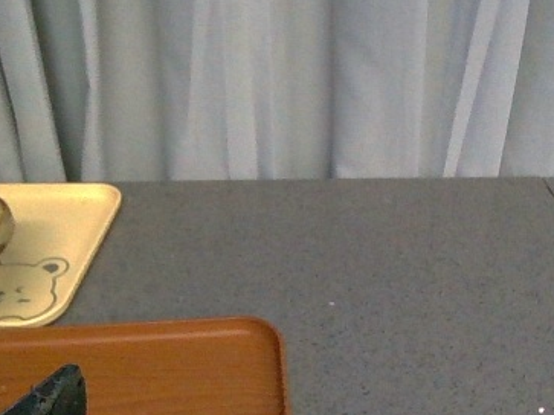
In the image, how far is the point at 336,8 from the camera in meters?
0.60

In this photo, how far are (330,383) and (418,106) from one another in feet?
1.05

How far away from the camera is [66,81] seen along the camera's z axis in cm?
65.3

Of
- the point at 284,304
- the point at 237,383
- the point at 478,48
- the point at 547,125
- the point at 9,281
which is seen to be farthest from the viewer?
the point at 547,125

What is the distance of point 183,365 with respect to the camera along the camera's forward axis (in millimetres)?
437

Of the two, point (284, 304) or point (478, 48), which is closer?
point (284, 304)

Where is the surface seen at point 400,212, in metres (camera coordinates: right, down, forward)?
(0.129, 0.006, 0.632)

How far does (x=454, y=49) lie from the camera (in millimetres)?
596

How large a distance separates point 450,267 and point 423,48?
209mm

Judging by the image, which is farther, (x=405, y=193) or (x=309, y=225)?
(x=405, y=193)

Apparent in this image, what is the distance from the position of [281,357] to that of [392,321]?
10.1 centimetres

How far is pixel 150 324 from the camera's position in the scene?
463 millimetres

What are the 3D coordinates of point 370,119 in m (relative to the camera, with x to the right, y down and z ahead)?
(0.097, -0.090, 0.637)

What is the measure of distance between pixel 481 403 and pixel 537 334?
93mm

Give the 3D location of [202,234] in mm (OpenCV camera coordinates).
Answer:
(-73, 27, 602)

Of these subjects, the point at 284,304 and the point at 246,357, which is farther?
the point at 284,304

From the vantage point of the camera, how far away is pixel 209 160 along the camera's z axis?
26.69 inches

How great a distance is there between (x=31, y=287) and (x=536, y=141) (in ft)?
1.73

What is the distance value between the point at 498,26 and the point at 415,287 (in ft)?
0.86

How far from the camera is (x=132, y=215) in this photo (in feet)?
2.10

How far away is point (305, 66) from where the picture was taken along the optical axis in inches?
25.22

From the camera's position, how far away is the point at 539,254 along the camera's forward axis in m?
0.56

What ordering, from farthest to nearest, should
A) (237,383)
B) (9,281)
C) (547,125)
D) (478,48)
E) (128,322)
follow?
(547,125), (478,48), (9,281), (128,322), (237,383)
